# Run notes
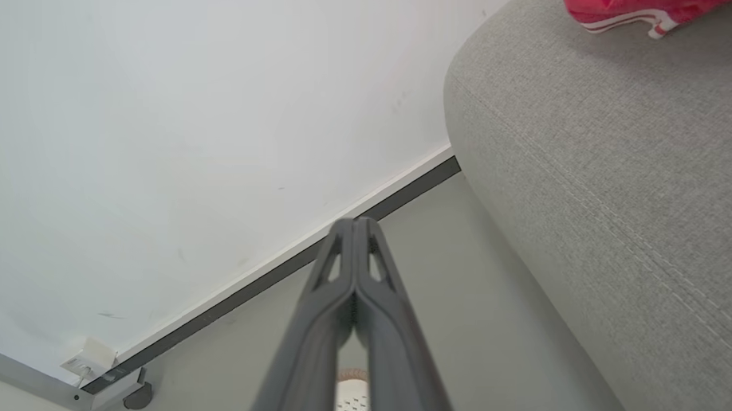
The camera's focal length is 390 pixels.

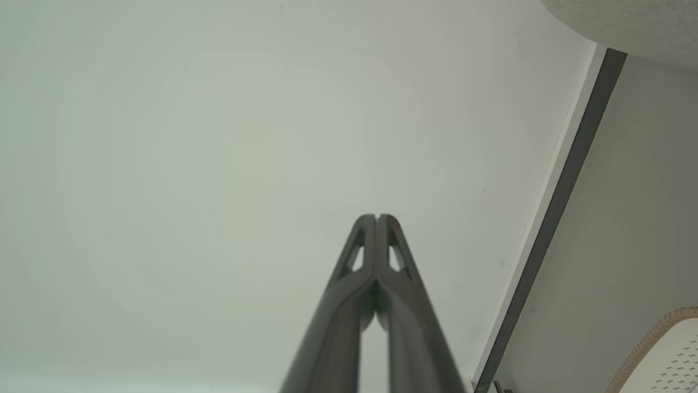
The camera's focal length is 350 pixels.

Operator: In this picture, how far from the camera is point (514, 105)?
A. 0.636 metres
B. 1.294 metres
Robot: A.
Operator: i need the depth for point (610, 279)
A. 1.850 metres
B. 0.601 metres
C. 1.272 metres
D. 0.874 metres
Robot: B.
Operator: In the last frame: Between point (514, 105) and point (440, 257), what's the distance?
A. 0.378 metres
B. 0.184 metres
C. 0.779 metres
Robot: A.
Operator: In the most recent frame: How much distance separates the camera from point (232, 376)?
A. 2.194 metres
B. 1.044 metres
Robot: B.
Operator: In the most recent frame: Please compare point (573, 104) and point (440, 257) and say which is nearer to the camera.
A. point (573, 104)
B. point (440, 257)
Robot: A.
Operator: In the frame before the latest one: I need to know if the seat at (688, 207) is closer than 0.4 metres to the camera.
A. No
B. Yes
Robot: B.
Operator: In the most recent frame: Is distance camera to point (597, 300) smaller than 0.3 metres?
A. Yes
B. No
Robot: B.
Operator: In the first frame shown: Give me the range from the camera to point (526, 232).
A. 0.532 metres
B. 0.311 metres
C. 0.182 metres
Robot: B.
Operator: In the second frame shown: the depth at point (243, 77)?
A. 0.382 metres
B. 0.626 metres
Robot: B.
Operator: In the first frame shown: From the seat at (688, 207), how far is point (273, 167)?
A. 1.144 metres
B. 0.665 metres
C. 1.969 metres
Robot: B.
